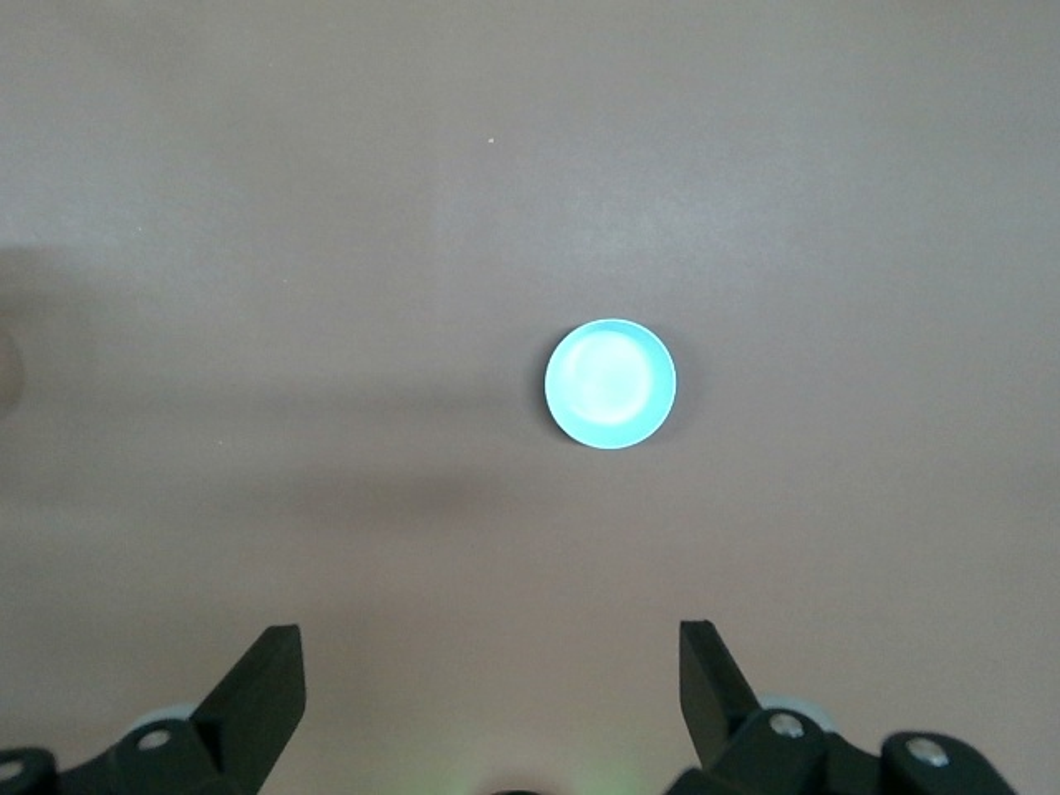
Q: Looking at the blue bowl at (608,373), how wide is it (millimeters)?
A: 118
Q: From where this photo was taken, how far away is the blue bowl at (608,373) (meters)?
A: 0.600
